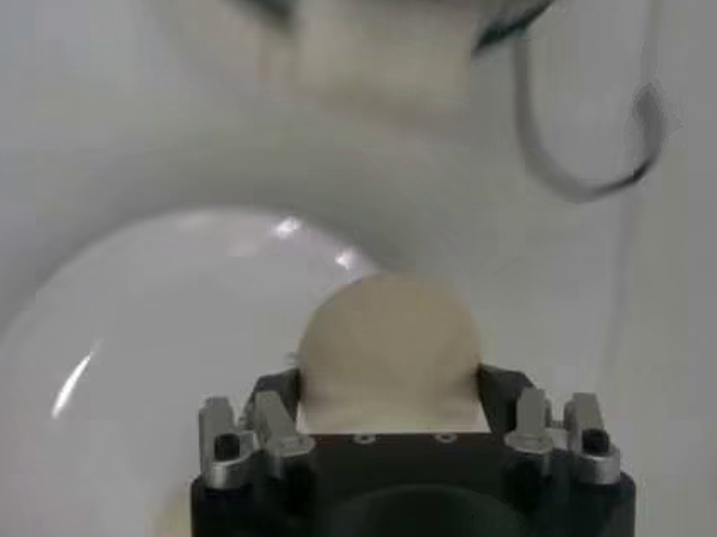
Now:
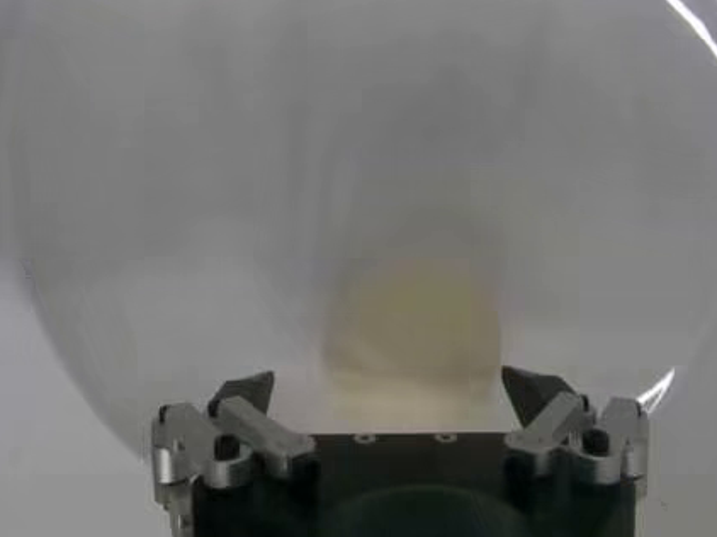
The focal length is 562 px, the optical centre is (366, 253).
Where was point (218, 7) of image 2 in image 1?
[126, 323]
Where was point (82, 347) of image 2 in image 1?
[0, 519]
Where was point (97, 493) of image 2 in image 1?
out of view
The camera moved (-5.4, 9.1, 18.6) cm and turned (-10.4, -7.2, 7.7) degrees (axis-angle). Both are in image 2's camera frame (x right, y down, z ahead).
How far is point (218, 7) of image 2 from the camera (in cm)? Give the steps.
Match in image 1: (126, 323)
Lens distortion: small
Corrected for the turn = (126, 323) rotated by (10.4, 7.2, -7.7) degrees = (212, 245)
Shift in y = 245 - 7 = 238 px
Pixels from centre = 245 - 253 = -8 px
Depth = (focal length * move down - pixels from centre * move ahead) / shift = (562 * 9.1 - (-8) * 18.6) / 238 = (5114.2 - (-148.8)) / 238 = 5263 / 238 = 22.1 cm
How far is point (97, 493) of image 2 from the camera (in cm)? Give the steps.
Match in image 1: out of view, so can't triangulate
Depth: about 23.3 cm
